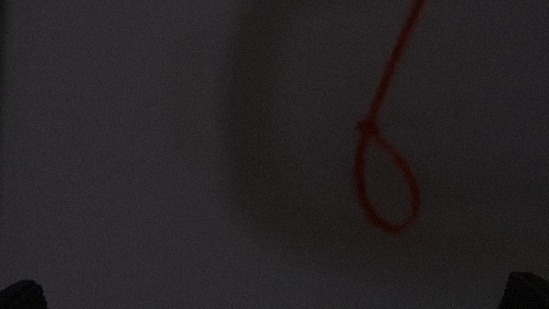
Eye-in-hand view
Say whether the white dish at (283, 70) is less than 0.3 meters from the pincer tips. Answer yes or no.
yes
